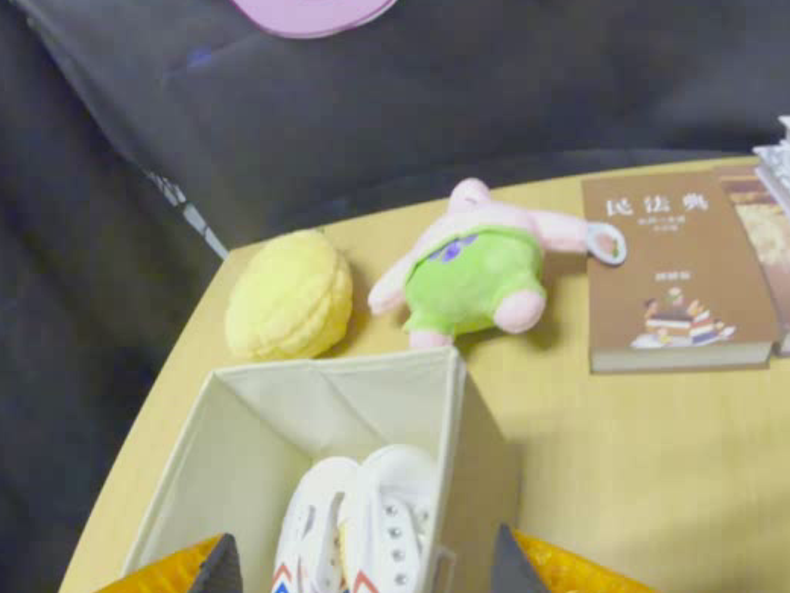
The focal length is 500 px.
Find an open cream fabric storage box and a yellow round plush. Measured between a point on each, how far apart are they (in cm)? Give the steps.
Open cream fabric storage box: at (237, 455), depth: about 36.8 cm
Yellow round plush: at (287, 298), depth: about 53.0 cm
Gap in the image plane: about 15.8 cm
Depth gap = 53.0 - 36.8 = 16.2 cm
Total distance = sqrt(gap in the image plane^2 + depth gap^2) = sqrt(15.8^2 + 16.2^2) = 22.6 cm
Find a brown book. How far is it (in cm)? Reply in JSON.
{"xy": [676, 275], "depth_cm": 39.8}
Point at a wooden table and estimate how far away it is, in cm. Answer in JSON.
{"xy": [751, 502], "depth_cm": 27.7}
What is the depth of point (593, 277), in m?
0.44
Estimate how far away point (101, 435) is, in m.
0.73
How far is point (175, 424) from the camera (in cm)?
62.3
